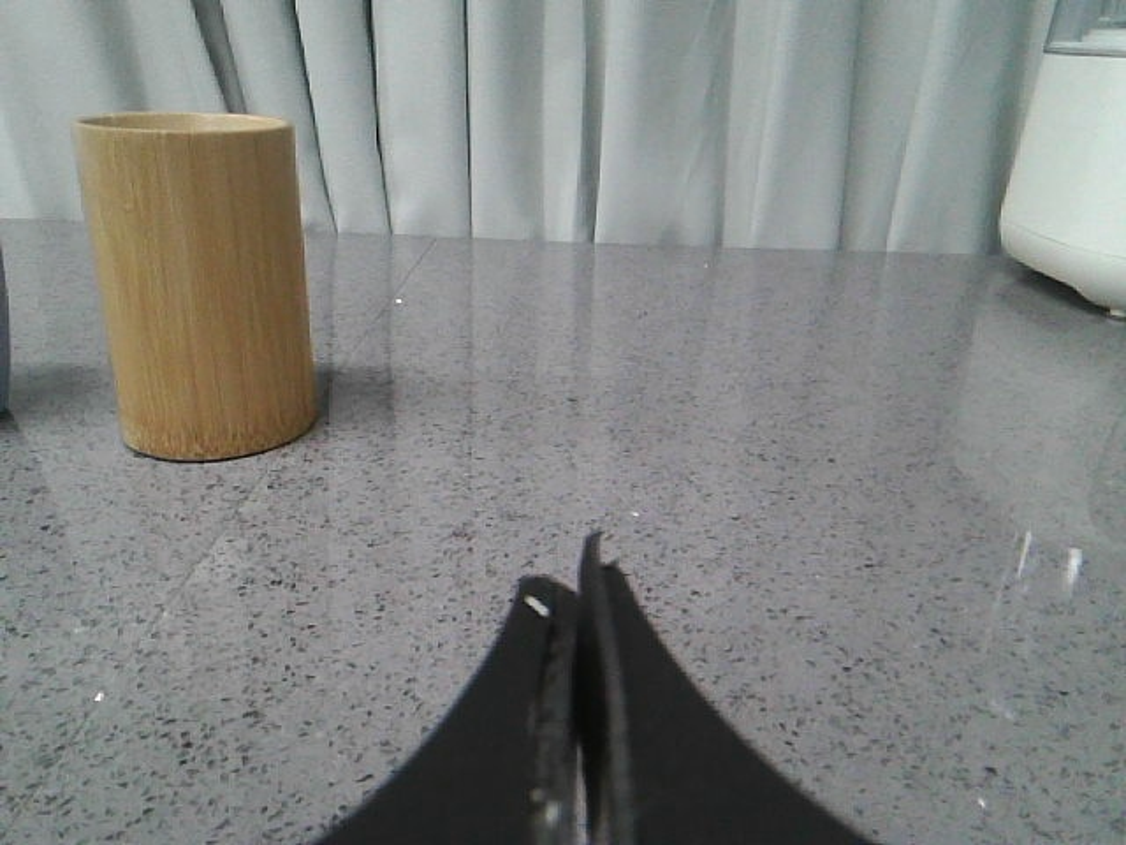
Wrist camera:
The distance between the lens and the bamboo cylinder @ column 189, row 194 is 0.317 m.
